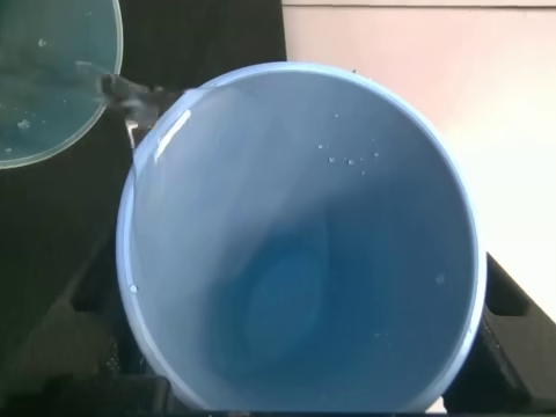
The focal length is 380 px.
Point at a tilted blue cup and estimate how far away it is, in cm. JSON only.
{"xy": [300, 236], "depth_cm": 12.6}
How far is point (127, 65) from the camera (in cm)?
23.2
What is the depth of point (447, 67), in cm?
31.2
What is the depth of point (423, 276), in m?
0.091
